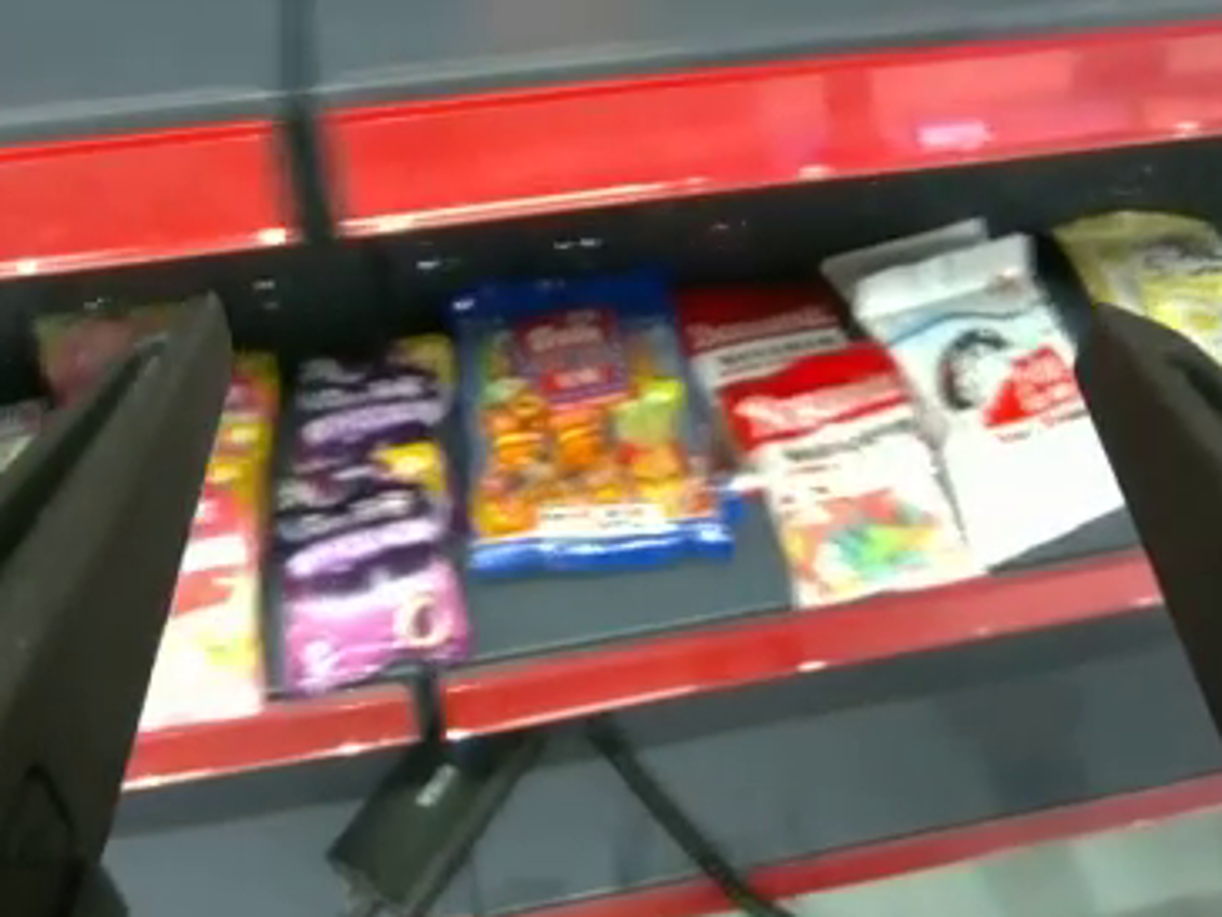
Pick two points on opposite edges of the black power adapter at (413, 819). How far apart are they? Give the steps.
Physical size ≈ 10.0 cm
Endpoints: (374, 790), (465, 858)
Size in the image = √((465 - 374)² + (858 - 790)²) = 114 px
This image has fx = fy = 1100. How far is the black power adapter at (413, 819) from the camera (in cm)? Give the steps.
Distance = focal length × physical size / size in the image = 1100 × 10.0 / 114 = 96.5 cm
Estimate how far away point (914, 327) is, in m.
0.78
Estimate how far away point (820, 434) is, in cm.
73.2
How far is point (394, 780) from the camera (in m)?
0.98
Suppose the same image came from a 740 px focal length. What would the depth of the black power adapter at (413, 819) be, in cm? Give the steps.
Distance = focal length × physical size / size in the image = 740 × 10.0 / 114 = 64.9 cm
